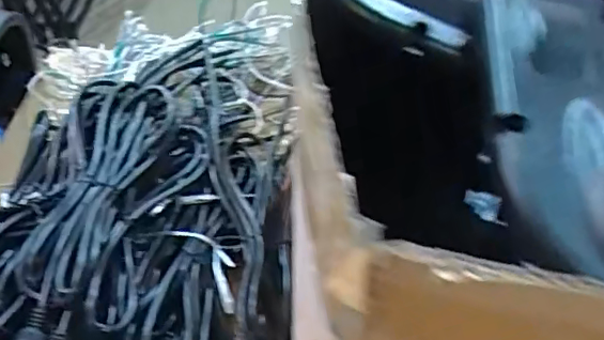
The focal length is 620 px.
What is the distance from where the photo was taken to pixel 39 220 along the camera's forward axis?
489mm

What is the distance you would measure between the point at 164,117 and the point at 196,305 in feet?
0.607

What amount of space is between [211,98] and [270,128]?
0.076 m

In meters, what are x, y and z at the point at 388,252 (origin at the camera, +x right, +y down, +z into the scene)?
(0.028, 0.028, 0.205)

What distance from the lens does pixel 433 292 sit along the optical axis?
21.3cm

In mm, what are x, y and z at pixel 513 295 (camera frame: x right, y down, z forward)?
(69, 42, 204)

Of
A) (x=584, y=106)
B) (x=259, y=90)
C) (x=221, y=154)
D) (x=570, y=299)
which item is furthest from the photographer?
(x=259, y=90)

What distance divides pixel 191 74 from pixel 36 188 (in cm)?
21.6

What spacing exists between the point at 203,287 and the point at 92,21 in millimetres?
2050

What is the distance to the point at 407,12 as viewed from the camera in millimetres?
311

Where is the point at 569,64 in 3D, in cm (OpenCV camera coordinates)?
(11.3, -4.3, 28.0)

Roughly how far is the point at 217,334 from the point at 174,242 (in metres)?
0.090

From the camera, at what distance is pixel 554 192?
0.240 metres

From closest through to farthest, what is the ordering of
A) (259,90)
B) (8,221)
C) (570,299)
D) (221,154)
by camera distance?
1. (570,299)
2. (8,221)
3. (221,154)
4. (259,90)

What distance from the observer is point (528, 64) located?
27.2 centimetres

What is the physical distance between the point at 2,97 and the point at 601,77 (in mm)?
653

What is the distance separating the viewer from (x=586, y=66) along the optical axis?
283mm

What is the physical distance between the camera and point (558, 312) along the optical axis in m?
0.206

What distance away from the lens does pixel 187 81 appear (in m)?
0.656

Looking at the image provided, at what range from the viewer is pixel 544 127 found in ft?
0.831

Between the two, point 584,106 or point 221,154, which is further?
point 221,154

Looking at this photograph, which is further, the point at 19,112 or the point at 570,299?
the point at 19,112
